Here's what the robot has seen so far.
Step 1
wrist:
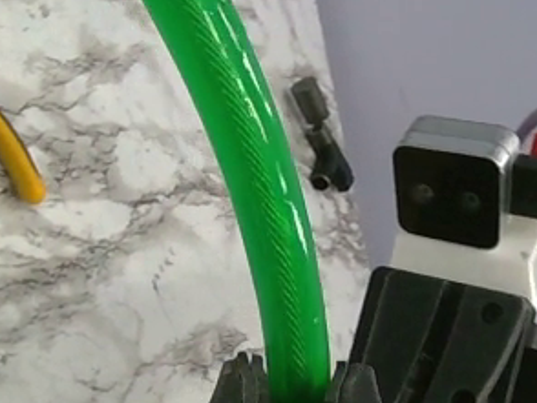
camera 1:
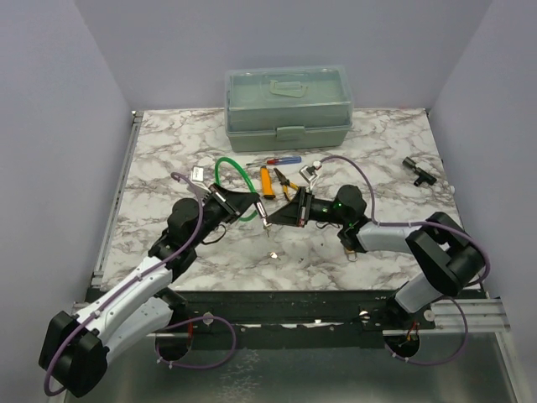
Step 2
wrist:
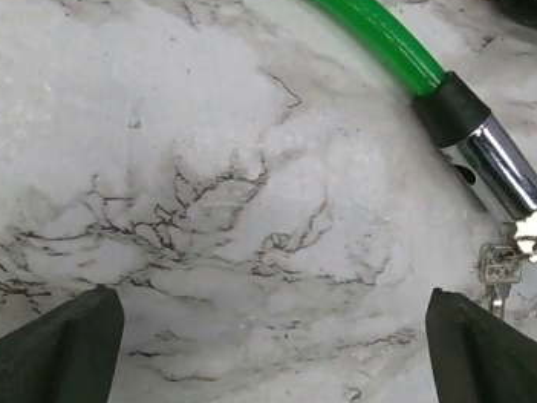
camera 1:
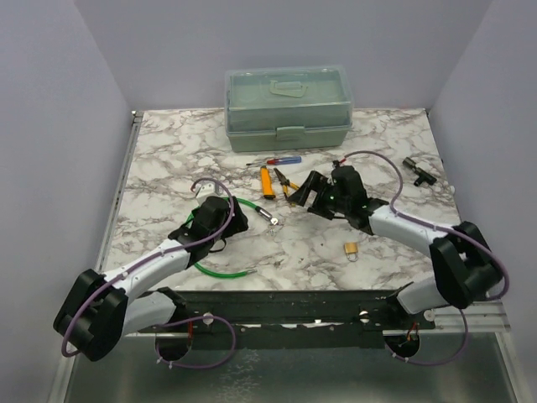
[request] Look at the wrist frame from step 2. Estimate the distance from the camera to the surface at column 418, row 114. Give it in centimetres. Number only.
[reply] 21.1
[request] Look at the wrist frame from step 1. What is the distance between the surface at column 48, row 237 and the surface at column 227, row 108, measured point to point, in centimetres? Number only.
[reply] 31.2
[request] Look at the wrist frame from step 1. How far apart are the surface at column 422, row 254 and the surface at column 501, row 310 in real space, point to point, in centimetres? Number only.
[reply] 4.6
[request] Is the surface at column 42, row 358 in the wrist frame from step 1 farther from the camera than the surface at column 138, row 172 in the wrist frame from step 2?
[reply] Yes
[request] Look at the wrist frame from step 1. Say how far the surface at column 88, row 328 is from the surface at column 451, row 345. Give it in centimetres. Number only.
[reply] 24.4
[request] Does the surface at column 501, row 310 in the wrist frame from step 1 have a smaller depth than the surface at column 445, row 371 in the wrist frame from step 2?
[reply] No
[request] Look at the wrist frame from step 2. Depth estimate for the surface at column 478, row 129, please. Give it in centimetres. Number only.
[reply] 20.1
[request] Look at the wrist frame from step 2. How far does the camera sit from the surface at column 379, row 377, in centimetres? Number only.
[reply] 21.5
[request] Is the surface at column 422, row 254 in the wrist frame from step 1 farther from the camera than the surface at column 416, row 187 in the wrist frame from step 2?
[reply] Yes
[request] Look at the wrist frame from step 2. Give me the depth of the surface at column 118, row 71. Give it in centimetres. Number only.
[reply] 18.3
